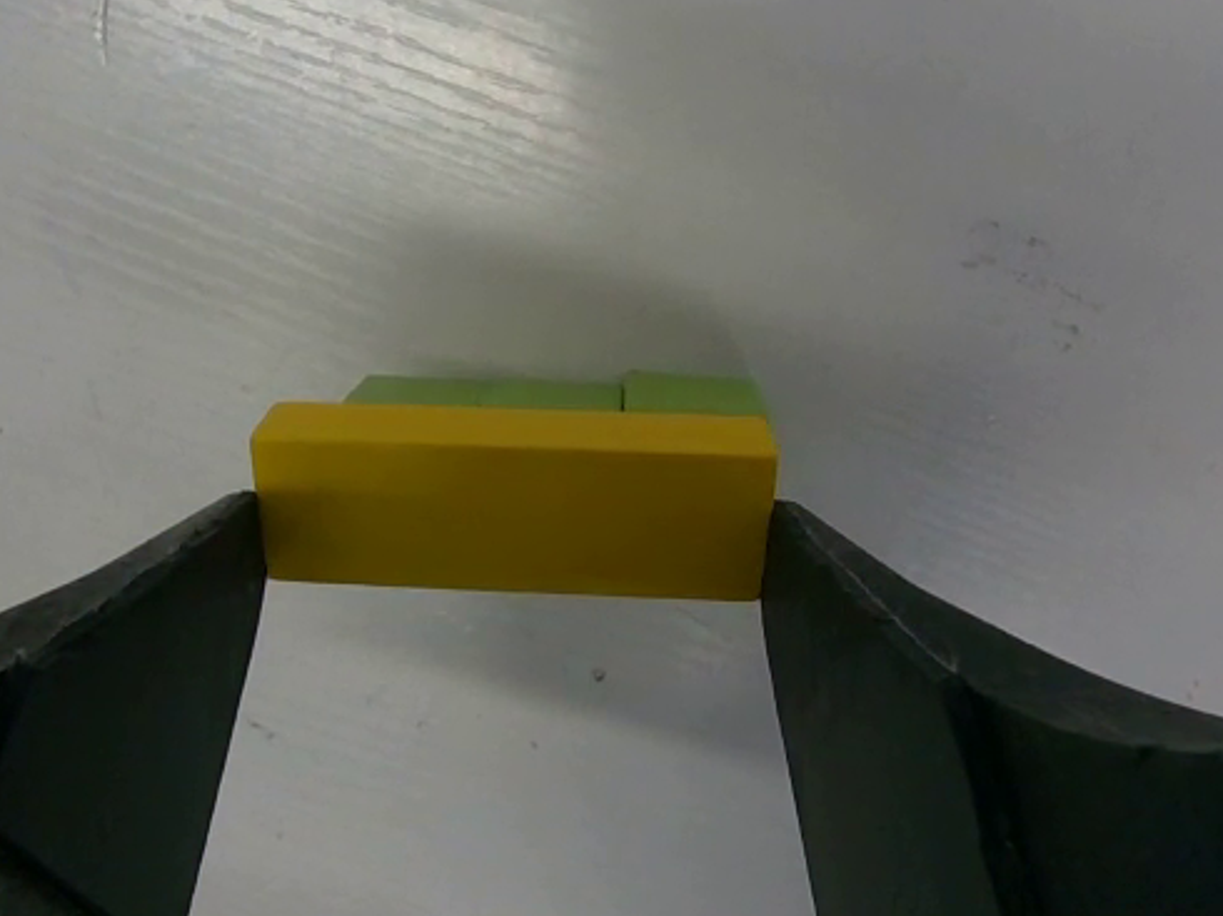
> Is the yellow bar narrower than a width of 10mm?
no
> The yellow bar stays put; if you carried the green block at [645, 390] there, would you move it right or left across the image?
left
